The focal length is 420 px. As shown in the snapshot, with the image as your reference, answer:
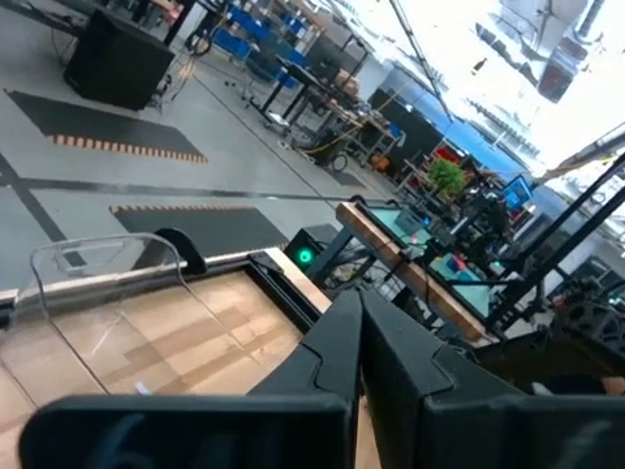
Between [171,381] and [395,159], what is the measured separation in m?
4.878

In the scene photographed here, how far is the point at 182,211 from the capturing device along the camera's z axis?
2.740 meters

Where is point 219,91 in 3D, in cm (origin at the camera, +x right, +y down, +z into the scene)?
(-118.4, -181.8, 541.8)

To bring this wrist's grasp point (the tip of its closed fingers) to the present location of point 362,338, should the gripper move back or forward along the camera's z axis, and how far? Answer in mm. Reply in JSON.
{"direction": "back", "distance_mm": 24}

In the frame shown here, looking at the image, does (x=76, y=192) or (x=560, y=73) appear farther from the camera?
(x=560, y=73)

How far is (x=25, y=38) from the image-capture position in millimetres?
3300

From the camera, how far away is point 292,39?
5.031 meters

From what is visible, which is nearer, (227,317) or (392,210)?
(227,317)

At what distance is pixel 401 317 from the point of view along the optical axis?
8.7 centimetres

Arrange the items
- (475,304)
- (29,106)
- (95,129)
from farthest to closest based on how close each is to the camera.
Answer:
(95,129) > (29,106) > (475,304)

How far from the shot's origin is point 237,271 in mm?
763

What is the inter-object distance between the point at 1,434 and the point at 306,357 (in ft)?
1.264

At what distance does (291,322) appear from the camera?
0.747 m

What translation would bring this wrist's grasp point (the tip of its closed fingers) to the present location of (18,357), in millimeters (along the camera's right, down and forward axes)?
(-283, 93, 282)

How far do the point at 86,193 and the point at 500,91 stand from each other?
4238mm

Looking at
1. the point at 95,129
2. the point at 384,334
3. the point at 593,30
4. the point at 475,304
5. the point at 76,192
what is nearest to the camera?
the point at 384,334

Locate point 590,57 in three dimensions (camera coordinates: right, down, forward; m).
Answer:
(2.506, -1.591, 3.707)

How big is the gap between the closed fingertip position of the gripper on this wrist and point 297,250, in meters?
2.226

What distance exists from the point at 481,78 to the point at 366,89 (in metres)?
1.326

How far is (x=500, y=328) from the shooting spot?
1743mm

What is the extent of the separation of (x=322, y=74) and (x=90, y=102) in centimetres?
287.3

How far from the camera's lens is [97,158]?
259.0 cm

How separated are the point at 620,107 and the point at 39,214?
4565 mm

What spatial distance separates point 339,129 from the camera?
5.393m

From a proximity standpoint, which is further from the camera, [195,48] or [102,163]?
[195,48]

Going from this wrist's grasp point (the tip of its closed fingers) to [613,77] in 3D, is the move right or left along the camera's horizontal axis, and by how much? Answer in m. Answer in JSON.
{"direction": "right", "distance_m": 2.668}

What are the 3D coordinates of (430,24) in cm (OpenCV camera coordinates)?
(136.4, -243.1, 483.1)
